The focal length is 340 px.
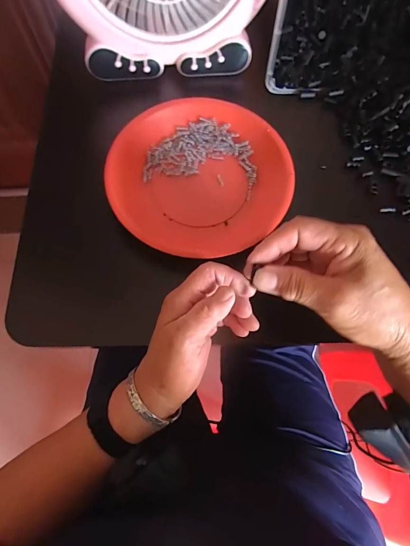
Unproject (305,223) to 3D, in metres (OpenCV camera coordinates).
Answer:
(0.070, -0.034, 0.237)

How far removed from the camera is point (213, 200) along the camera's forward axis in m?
0.380

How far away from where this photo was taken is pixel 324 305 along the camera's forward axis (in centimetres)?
22.9

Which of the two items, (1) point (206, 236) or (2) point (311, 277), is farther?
(1) point (206, 236)

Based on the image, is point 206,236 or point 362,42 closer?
point 206,236

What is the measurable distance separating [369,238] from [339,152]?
8.78 inches

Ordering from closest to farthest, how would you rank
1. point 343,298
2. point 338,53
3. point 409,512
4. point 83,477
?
point 343,298 → point 83,477 → point 338,53 → point 409,512

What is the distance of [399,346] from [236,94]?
14.78 inches

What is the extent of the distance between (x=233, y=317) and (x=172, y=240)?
106mm

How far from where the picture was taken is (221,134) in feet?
1.312

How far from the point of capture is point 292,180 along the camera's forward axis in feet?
1.185

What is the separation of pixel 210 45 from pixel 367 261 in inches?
13.08

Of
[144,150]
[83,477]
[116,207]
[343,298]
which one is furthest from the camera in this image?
[144,150]

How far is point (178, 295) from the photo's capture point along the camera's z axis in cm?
27.0

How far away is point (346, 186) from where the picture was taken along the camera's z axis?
0.387m

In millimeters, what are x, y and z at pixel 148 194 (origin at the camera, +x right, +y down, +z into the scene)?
(-62, -87, 374)

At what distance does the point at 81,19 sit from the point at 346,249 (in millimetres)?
368

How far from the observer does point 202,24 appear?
39.1 cm

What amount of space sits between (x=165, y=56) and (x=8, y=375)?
4.241 ft

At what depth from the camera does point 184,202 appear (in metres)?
0.378

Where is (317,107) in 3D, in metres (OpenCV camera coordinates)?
(0.144, -0.212, 0.435)

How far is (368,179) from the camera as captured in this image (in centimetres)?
39.1

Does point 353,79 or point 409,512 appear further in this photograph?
point 409,512
